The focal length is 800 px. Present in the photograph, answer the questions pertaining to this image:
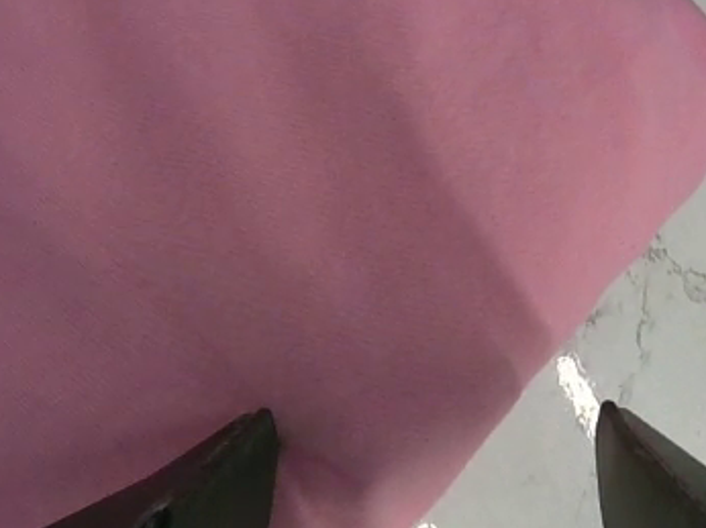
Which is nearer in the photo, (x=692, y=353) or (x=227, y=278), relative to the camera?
(x=227, y=278)

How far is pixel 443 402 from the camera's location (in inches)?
6.39

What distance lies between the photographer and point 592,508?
0.261 m

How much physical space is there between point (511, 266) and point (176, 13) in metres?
0.077

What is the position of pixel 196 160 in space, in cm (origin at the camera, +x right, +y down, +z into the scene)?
(-2.6, -1.8, 14.3)

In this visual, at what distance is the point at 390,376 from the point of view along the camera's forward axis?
0.159 meters

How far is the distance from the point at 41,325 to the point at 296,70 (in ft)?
0.202

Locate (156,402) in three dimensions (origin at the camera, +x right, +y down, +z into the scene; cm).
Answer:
(-3.5, 2.5, 14.7)

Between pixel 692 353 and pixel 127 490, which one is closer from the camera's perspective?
pixel 127 490

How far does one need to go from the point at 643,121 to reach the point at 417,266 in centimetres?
5.7

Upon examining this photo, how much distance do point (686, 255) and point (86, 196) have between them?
0.209 meters

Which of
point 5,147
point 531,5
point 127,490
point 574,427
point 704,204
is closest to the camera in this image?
point 127,490

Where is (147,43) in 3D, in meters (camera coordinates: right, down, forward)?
(-0.033, -0.036, 0.138)

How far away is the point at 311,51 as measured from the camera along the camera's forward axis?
0.146 m

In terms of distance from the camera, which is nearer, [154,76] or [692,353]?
[154,76]

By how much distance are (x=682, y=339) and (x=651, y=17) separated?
15.1 cm

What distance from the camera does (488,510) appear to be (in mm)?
235

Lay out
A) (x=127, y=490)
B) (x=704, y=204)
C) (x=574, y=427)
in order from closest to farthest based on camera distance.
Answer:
(x=127, y=490) < (x=574, y=427) < (x=704, y=204)

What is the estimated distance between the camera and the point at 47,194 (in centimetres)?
13.7

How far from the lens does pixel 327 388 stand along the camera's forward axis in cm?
15.7

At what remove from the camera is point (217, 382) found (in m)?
0.151

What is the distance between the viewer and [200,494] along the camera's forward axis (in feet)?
0.343
